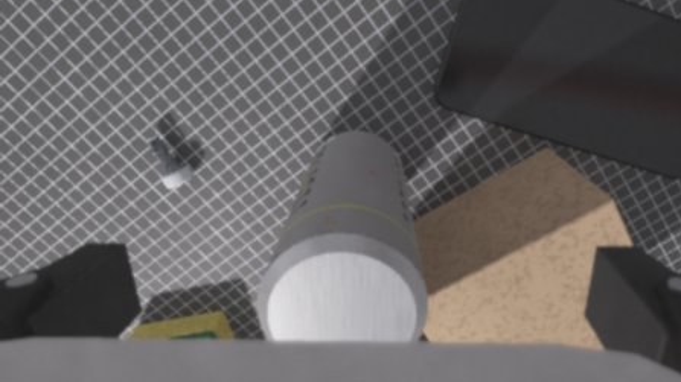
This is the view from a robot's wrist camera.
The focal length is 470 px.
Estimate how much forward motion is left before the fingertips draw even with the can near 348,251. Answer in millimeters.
About 26 mm
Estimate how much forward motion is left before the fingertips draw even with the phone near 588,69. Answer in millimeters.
About 158 mm
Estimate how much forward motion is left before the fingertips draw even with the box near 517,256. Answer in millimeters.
About 84 mm
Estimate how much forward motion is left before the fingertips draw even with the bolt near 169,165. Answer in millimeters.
About 144 mm
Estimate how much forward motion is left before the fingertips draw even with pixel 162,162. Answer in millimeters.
About 142 mm
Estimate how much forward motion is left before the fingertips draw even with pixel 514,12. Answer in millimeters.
About 156 mm
